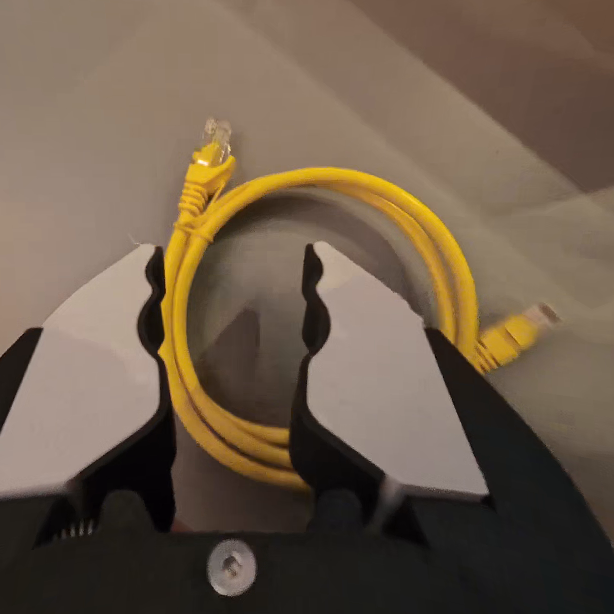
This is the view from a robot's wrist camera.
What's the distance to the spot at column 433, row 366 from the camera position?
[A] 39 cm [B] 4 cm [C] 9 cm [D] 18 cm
C
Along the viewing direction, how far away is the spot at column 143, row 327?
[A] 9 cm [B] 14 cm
A
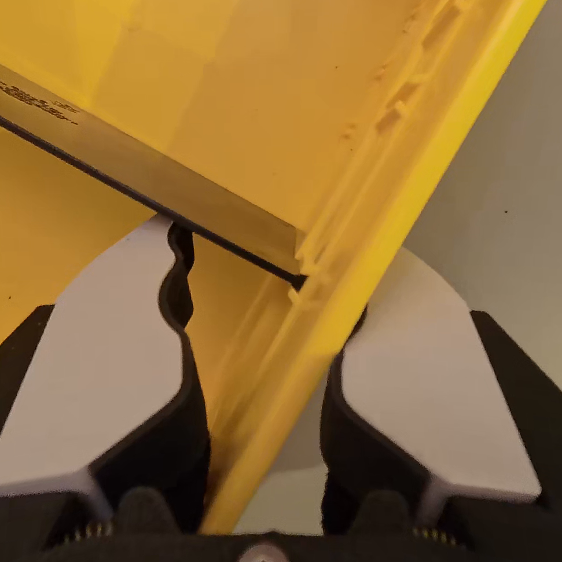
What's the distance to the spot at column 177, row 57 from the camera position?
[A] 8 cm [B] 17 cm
B
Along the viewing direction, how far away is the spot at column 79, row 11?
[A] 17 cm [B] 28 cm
A
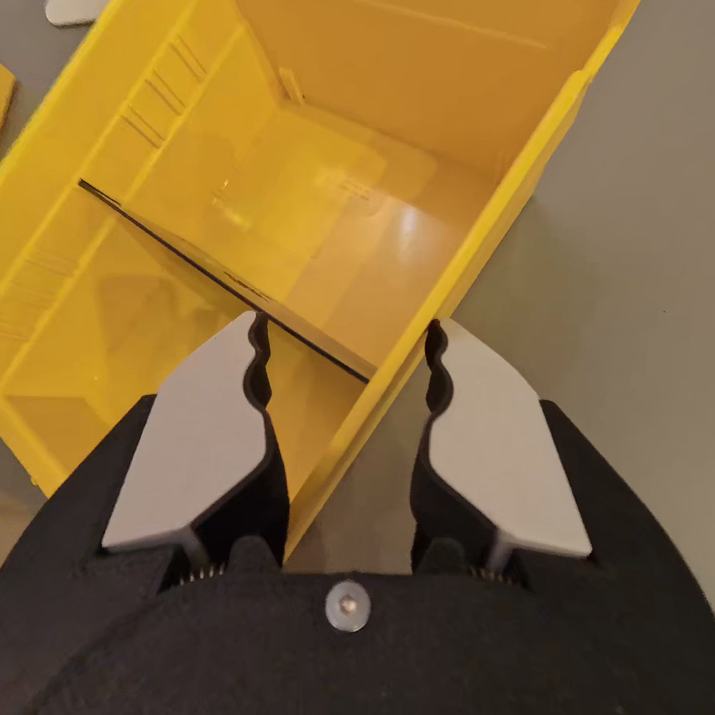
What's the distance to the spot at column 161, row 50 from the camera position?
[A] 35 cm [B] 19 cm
B
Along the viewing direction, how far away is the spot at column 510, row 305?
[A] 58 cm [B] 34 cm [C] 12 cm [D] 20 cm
D
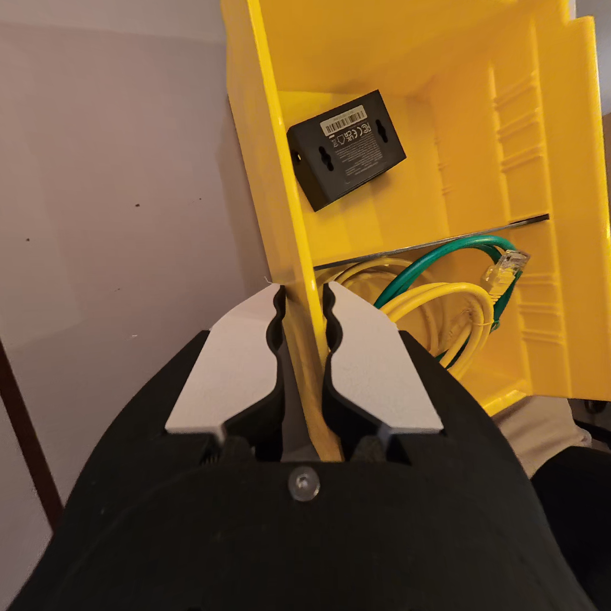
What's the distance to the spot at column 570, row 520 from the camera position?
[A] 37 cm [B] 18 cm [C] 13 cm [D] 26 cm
D
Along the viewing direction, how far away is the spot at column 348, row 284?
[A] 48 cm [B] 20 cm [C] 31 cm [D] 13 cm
B
